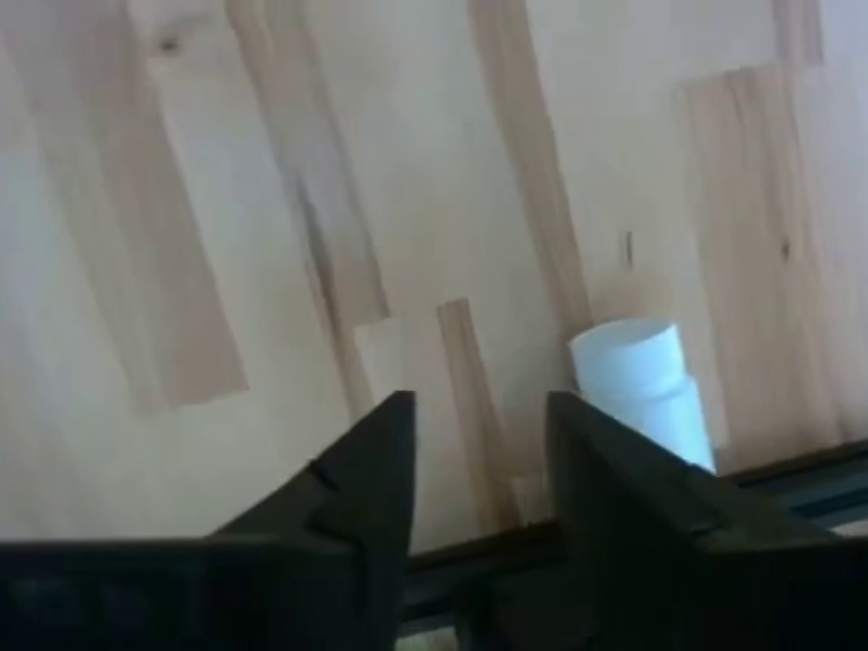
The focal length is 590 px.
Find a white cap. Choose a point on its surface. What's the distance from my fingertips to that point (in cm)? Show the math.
Where the fingertips would meet: pixel (495, 423), depth ~ 10.9 cm
White cap: pixel (628, 351), depth ~ 19.8 cm
Forward = object depth - fingertip depth = 19.8 - 10.9 = 8.9 cm
Right of the fingertips ~ 5.4 cm
Down from the fingertips ~ -0.9 cm
Straight-line distance = sqrt(forward**2 + right**2 + down**2) = sqrt(8.9**2 + 5.4**2 + (-0.9)**2) = 10.4 cm
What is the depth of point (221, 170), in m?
0.207
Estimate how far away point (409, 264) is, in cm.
21.7
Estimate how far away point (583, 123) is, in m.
0.210
